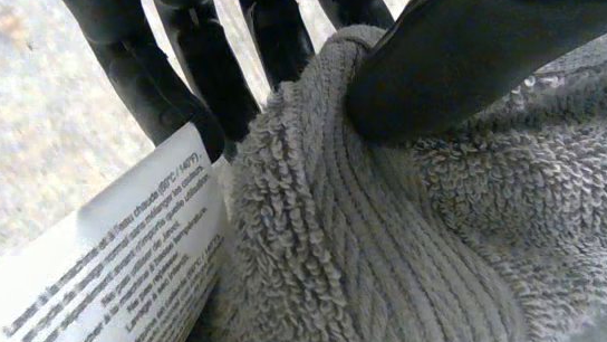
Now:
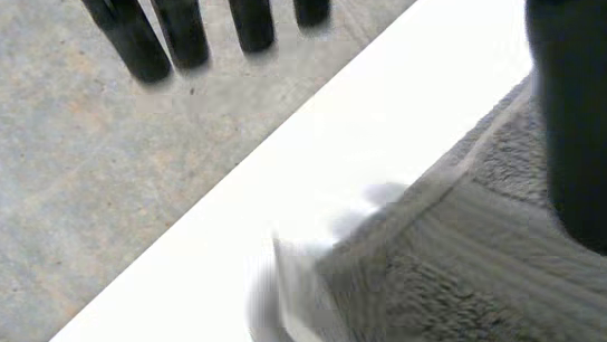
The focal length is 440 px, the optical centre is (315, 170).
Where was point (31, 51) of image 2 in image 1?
[61, 171]
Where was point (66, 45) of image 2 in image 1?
[90, 167]
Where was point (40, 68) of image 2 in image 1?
[66, 184]
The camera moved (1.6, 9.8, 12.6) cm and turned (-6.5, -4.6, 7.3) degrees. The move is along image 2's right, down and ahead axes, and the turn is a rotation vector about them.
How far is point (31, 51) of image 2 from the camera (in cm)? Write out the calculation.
Match in image 1: (61, 171)
Lens distortion: small
Without the rotation = (61, 171) rotated by (6.5, 4.6, -7.3) degrees = (105, 151)
Shift in y = 151 - 51 = 100 px
Pixels from centre = 151 - 170 = -19 px
Depth = (focal length · move down - pixels from centre · move ahead) / shift = (440 · 9.8 - (-19) · 12.6) / 100 = (4312 - (-239.4)) / 100 = 4551.4 / 100 = 45.5 cm
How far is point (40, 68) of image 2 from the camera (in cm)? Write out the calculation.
Match in image 1: (66, 184)
Lens distortion: small
Without the rotation = (66, 184) rotated by (6.5, 4.6, -7.3) degrees = (111, 163)
Shift in y = 163 - 68 = 95 px
Pixels from centre = 163 - 170 = -7 px
Depth = (focal length · move down - pixels from centre · move ahead) / shift = (440 · 9.8 - (-7) · 12.6) / 95 = (4312 - (-88.2)) / 95 = 4400.2 / 95 = 46.3 cm
